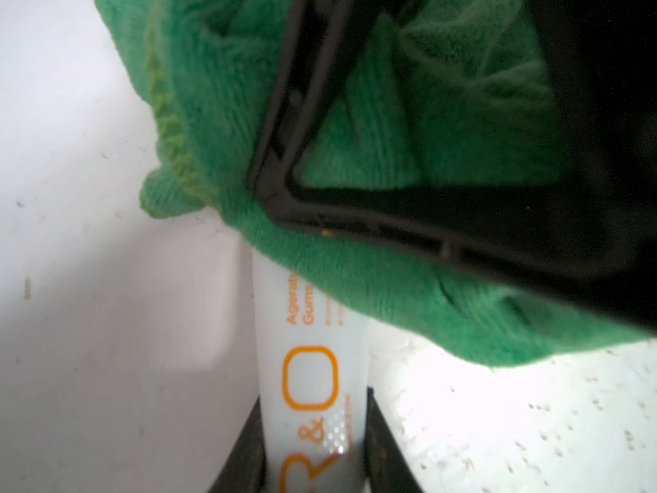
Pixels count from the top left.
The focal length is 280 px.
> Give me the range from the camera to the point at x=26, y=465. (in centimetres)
8.9 centimetres
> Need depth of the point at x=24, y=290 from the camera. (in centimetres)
9.4 centimetres
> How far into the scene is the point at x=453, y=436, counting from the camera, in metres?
0.096 metres
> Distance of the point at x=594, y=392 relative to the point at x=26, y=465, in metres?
0.195 metres
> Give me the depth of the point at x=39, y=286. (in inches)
3.7 inches
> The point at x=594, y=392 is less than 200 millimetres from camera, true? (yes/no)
yes
